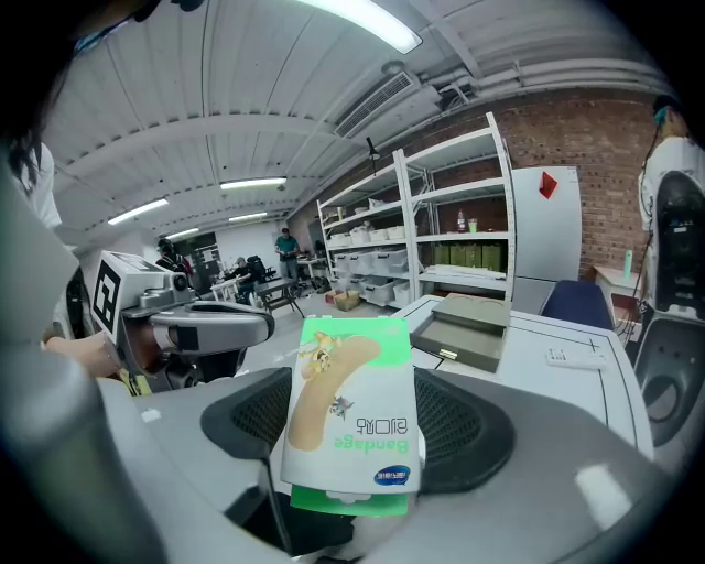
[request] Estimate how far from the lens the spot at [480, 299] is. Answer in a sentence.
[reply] The depth is 0.53 m.
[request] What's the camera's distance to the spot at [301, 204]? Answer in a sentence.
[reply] The camera is 4.90 m from the spot at [301, 204].
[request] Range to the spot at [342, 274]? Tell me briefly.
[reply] Around 3.35 m.
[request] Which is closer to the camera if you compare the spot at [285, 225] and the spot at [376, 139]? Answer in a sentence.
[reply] The spot at [376, 139] is the nearer one.
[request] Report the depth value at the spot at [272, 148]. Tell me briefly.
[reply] Maybe 2.11 m.
